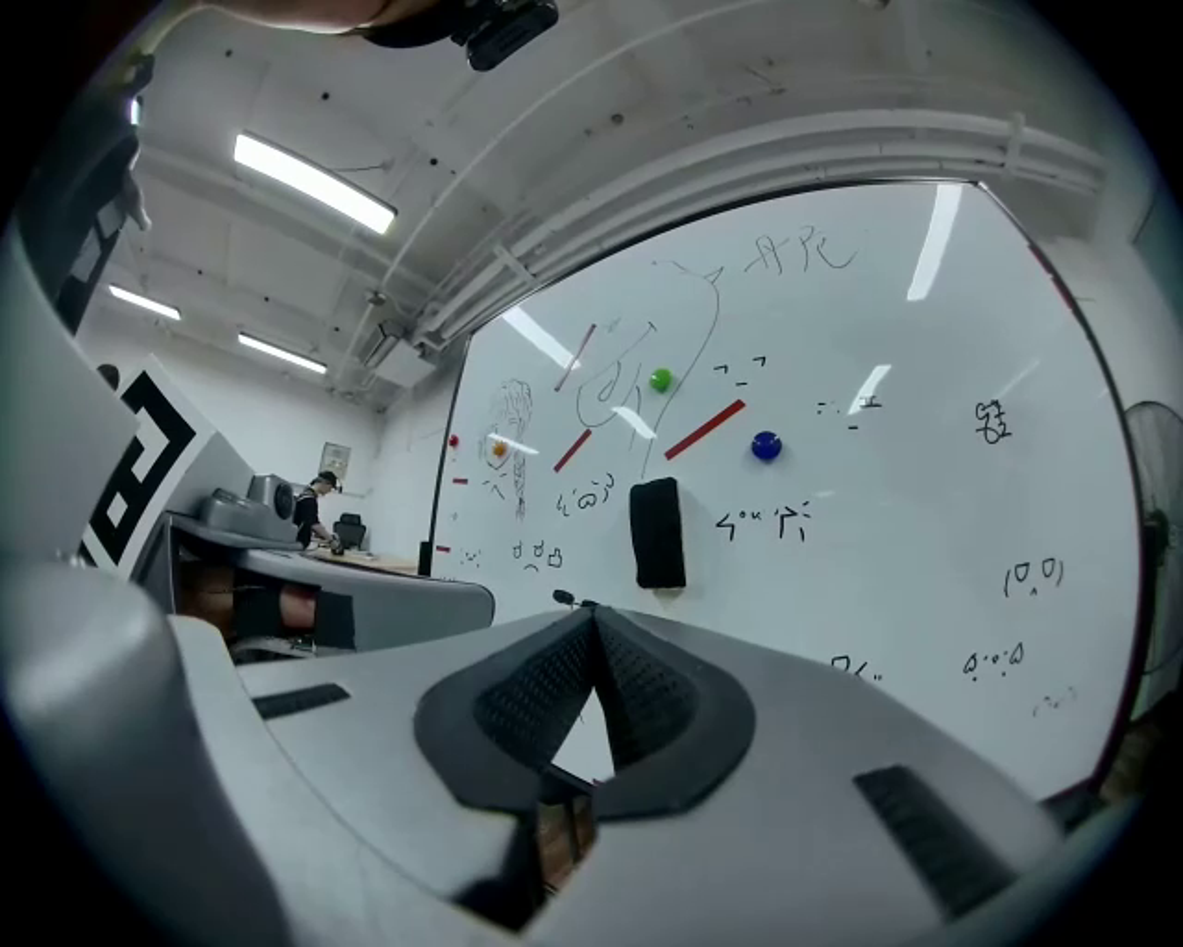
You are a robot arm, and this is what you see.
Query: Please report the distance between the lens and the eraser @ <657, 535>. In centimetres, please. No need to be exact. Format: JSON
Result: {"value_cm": 28}
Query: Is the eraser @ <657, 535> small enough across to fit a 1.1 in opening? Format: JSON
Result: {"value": false}
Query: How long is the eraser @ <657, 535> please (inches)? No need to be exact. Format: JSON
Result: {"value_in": 4}
